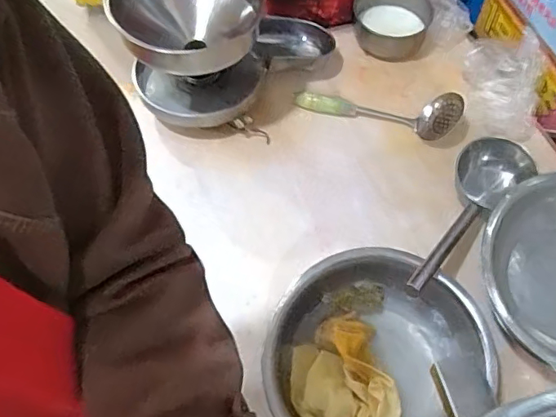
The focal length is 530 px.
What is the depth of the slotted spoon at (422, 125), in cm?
106.2
